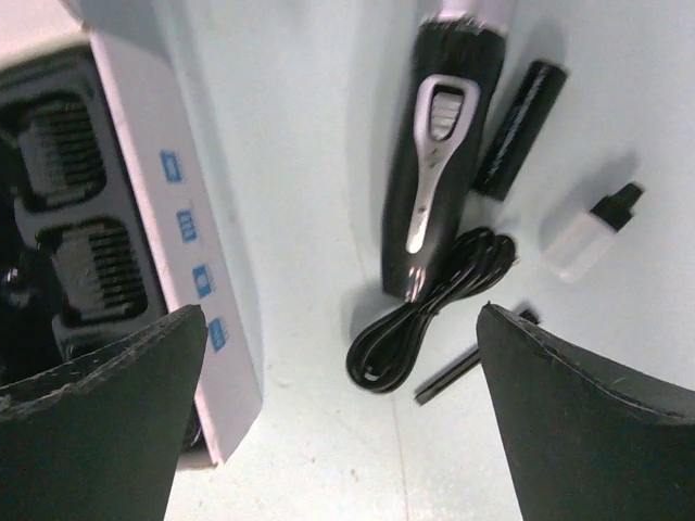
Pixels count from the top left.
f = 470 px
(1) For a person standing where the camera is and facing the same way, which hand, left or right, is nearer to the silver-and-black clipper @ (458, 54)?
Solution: right
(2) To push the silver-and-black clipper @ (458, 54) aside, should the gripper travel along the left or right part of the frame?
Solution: right
